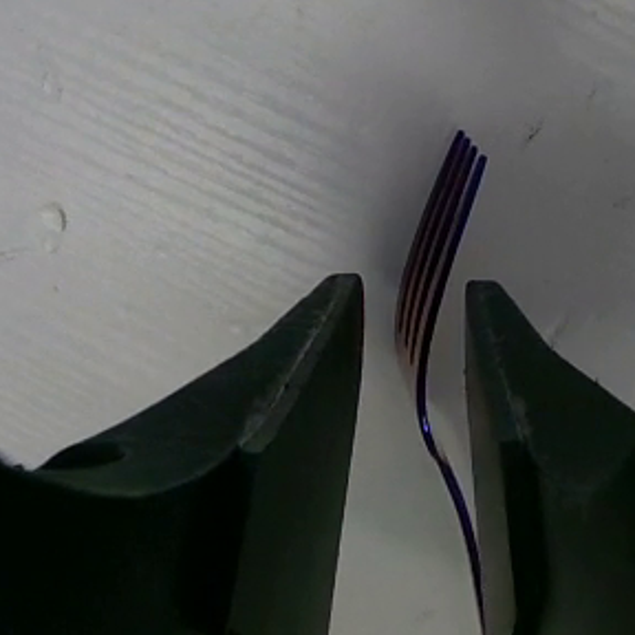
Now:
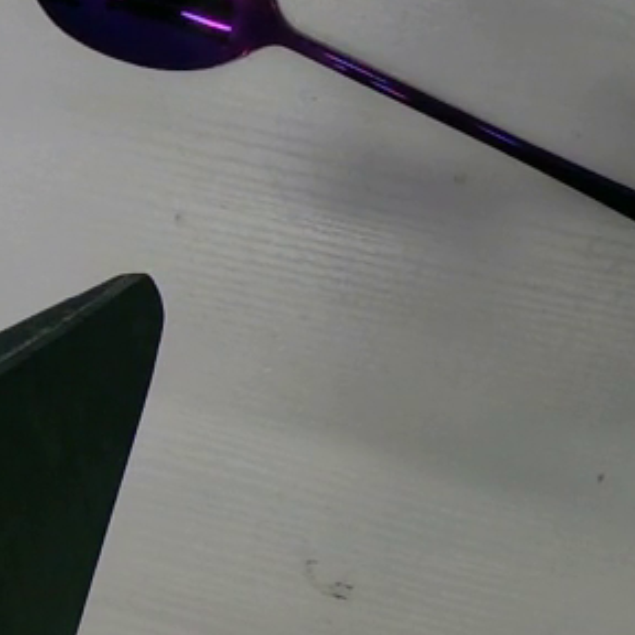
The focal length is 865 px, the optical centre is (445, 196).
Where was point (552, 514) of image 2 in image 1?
out of view
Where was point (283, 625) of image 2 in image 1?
out of view
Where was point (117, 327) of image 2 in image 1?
on the gripper
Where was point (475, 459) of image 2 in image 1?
out of view
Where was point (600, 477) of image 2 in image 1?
out of view
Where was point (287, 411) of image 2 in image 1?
out of view
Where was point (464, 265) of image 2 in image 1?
out of view
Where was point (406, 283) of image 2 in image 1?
out of view
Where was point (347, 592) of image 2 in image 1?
out of view
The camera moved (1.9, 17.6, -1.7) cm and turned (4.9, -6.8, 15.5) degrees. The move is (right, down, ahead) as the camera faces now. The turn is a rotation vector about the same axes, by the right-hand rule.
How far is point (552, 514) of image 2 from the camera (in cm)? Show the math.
Same point in image 1: out of view, so can't triangulate
Depth ≈ 24.0 cm
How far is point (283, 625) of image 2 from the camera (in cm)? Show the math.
Same point in image 1: out of view, so can't triangulate
Depth ≈ 25.6 cm
